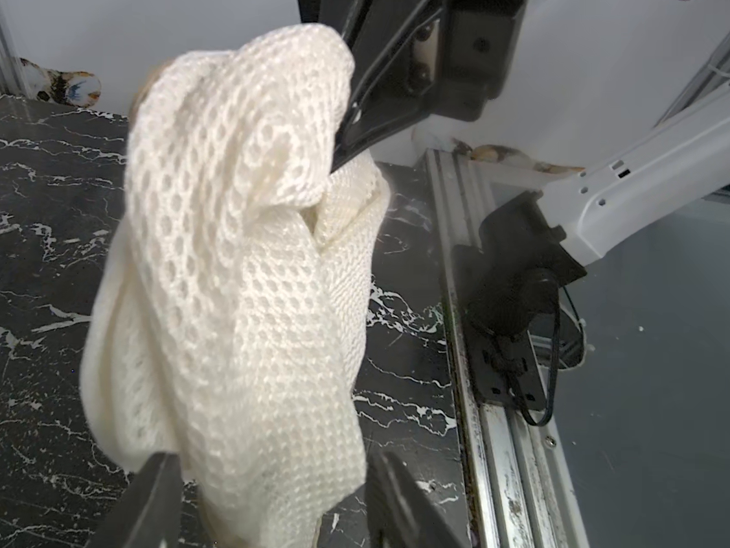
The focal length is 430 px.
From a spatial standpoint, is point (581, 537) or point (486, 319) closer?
point (581, 537)

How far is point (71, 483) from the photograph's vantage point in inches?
13.33

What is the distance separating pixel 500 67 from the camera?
19.4 cm

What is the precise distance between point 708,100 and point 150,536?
1.529ft

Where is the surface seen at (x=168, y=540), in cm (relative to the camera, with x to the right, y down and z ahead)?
(-3.2, 4.0, 6.9)

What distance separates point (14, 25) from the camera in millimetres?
571

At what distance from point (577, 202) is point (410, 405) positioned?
0.773 ft

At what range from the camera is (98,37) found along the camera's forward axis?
23.39 inches

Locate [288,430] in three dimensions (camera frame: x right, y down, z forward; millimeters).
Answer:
(-23, 41, 125)

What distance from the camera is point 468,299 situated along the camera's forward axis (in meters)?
0.559

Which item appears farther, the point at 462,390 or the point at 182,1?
the point at 182,1

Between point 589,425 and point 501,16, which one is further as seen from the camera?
point 589,425

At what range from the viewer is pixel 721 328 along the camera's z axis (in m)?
0.658

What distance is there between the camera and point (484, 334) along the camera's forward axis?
1.765ft

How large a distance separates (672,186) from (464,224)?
0.285m

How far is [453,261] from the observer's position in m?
0.606

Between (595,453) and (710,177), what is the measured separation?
262mm
